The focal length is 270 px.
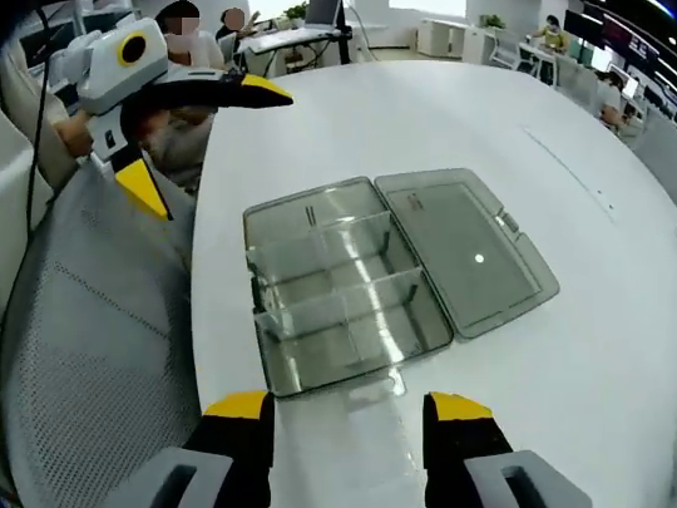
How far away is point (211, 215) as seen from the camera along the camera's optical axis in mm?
299

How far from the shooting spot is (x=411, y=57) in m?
3.198

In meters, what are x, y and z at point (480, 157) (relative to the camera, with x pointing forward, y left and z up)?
(0.320, -0.198, 0.141)

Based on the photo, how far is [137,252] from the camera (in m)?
0.227

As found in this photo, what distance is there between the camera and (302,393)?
0.132 metres

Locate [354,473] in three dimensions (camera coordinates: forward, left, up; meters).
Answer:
(0.135, -0.009, -0.149)

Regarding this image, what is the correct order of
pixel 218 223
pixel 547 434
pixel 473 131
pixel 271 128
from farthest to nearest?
pixel 271 128
pixel 473 131
pixel 218 223
pixel 547 434

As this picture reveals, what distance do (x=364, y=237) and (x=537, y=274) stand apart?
0.507 feet

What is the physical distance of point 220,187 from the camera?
0.331 meters

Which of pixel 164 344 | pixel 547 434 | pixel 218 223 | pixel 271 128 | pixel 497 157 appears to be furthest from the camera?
pixel 271 128

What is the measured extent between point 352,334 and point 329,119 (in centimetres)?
36.2

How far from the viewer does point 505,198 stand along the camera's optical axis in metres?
0.269

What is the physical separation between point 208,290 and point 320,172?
0.190 m

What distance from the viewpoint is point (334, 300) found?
16.7 centimetres

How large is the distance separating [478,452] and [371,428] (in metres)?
0.122

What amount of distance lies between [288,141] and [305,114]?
9.8 centimetres

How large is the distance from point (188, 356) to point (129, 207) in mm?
181

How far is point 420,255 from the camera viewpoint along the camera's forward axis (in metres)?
0.183

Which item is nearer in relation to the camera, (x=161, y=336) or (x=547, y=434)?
(x=547, y=434)

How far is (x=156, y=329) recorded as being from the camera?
0.684ft

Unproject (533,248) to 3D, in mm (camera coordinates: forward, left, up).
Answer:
(190, -173, 8)

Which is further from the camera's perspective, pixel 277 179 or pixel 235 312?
pixel 277 179

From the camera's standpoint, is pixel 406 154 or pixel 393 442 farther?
pixel 406 154
